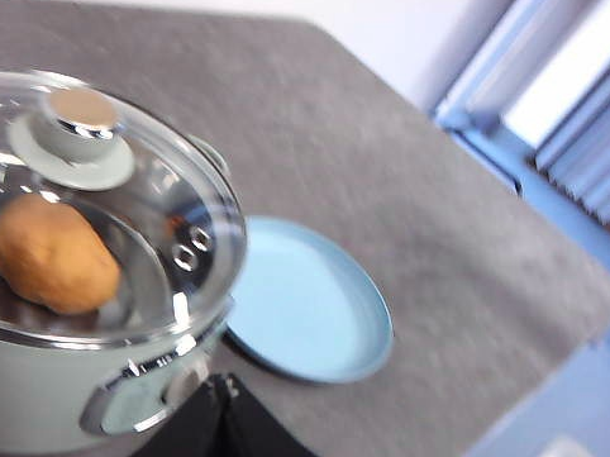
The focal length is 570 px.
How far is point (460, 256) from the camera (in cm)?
75.0
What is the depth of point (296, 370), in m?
0.487
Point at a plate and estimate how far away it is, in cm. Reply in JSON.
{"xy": [309, 314], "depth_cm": 56.0}
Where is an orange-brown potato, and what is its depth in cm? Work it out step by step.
Location: (53, 260)
Opposite edges: (10, 201), (89, 310)
Size in the image = sqrt((89 - 10)^2 + (310 - 201)^2) = 135 px
Real size ≈ 8.7 cm
Depth = focal length * real size / size in the image = 570 * 8.7 / 135 = 36.7 cm
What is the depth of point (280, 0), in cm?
112.0
